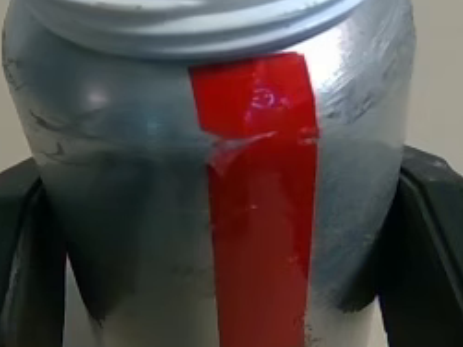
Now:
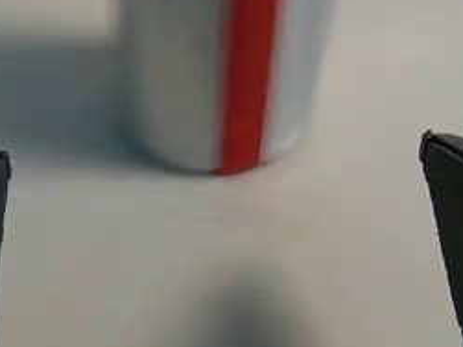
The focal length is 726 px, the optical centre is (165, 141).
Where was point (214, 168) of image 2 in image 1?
out of view
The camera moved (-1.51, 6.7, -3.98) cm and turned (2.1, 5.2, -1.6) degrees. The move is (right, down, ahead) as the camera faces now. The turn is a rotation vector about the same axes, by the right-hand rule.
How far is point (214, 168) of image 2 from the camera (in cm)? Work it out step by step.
In image 1: out of view, so can't triangulate
Estimated depth ≈ 17.4 cm
